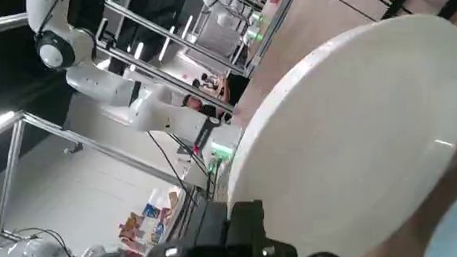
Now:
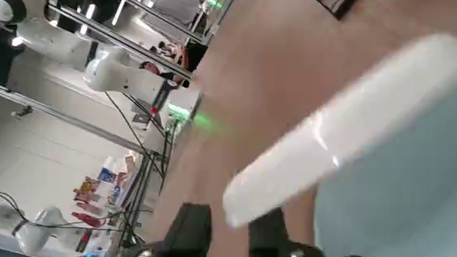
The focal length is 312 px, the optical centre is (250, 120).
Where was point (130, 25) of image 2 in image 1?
[175, 59]
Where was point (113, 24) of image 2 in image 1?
[160, 60]
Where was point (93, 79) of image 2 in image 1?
[135, 120]
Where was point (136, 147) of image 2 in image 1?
[180, 183]
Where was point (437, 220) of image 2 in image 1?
out of view
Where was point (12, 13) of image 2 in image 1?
[62, 58]
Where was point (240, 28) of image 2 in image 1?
[285, 60]
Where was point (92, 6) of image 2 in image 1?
[141, 45]
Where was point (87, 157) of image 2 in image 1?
[134, 189]
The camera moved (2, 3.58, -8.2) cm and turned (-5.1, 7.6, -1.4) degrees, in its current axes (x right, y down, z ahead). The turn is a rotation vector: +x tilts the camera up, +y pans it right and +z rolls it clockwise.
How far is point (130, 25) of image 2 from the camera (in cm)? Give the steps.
Match in image 1: (175, 59)
Lens distortion: small
With the camera's turn undone = (175, 59) rotated by (5.1, -7.6, 1.4) degrees = (129, 24)
Disparity in x = 129 - 130 = -1 px, too small to triangulate
Estimated depth ~ 695.1 cm
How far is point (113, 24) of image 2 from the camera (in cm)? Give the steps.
Match in image 1: (160, 60)
Lens distortion: small
With the camera's turn undone = (160, 60) rotated by (5.1, -7.6, 1.4) degrees = (112, 24)
Disparity in x = 112 - 113 = -1 px, too small to triangulate
Estimated depth ~ 685.3 cm
